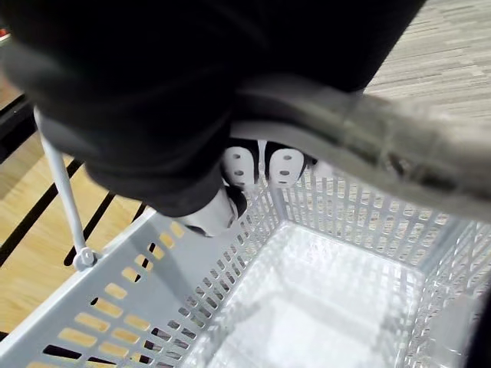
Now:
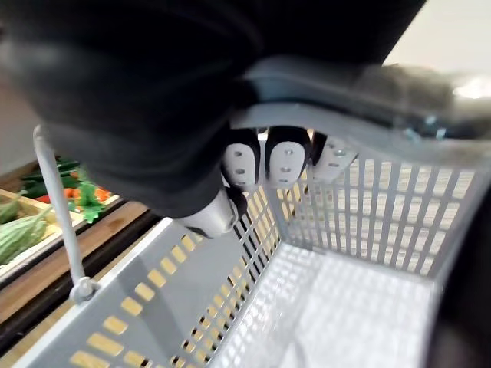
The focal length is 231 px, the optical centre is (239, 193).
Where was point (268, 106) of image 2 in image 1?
moved
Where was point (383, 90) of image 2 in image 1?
moved
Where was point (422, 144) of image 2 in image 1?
moved
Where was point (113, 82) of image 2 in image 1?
on the gripper
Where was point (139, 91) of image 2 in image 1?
on the gripper
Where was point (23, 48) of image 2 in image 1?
on the gripper
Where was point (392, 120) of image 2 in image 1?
on the gripper
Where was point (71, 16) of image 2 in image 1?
on the gripper
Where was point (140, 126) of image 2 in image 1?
on the gripper
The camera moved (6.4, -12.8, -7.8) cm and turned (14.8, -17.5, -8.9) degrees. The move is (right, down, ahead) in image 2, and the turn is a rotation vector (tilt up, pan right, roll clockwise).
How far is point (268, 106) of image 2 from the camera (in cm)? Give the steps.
Same point in image 1: it moved, so can't triangulate
Estimated depth ≈ 6.7 cm
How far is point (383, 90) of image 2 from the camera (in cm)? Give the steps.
Same point in image 1: it moved, so can't triangulate
Estimated depth ≈ 5.7 cm
